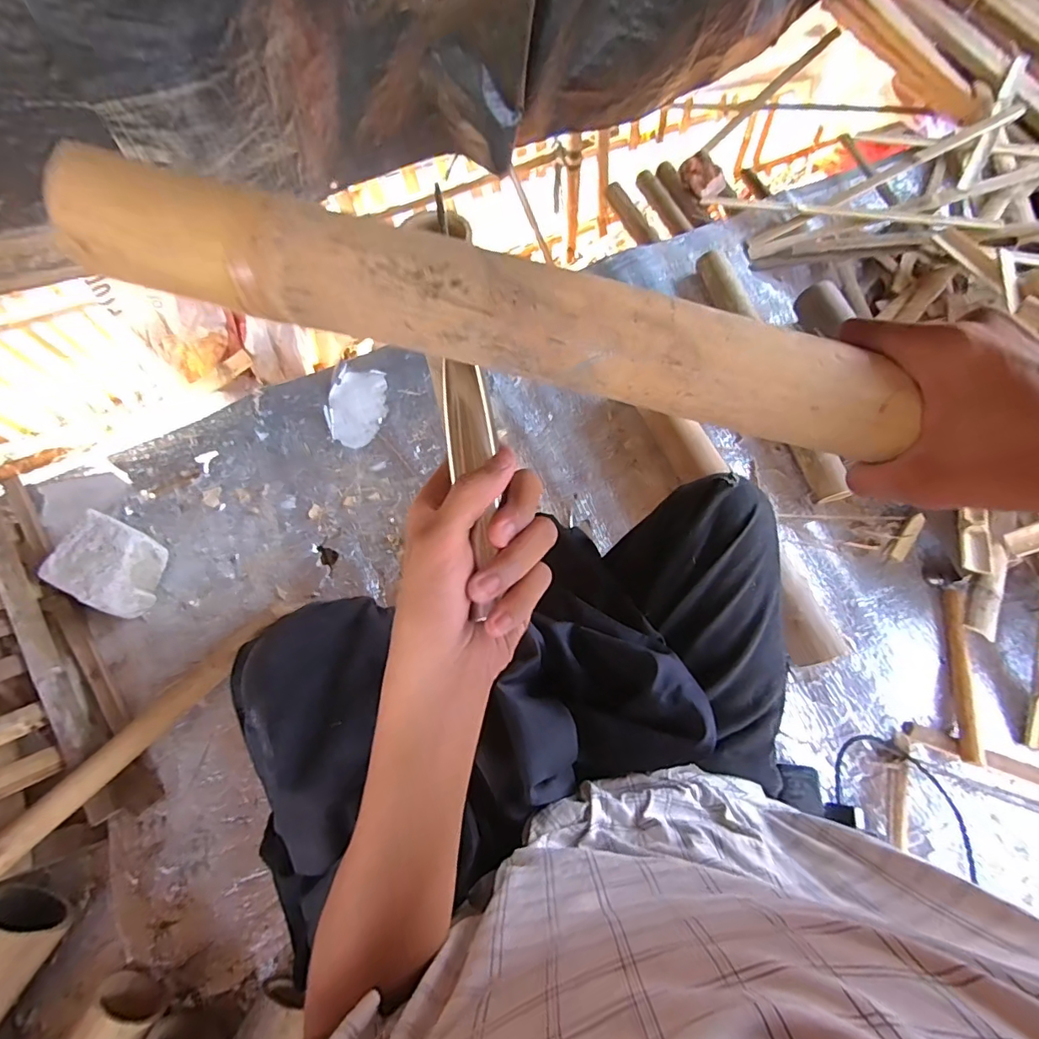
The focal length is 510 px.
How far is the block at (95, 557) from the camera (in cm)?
76.1
